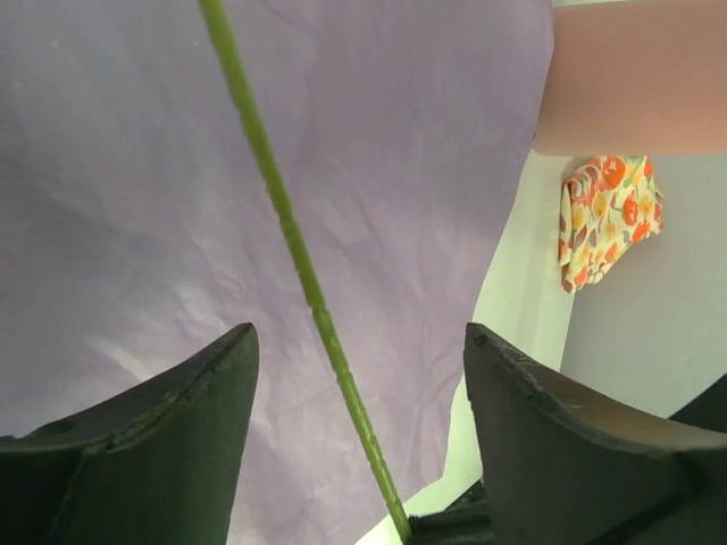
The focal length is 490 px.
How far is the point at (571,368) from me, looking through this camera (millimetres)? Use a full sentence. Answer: The point at (571,368) is at a depth of 816 millimetres.
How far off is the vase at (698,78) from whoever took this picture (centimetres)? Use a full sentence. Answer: The vase at (698,78) sits 33.1 centimetres from the camera.
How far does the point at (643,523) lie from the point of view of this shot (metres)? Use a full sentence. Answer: Along the camera's viewing axis, the point at (643,523) is 0.057 metres out.
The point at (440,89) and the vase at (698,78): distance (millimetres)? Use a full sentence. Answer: The distance from the point at (440,89) to the vase at (698,78) is 192 millimetres.
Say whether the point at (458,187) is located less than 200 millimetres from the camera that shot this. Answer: Nope
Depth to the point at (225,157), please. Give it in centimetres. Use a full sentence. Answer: Seen from the camera, the point at (225,157) lies at a depth of 17.1 centimetres.
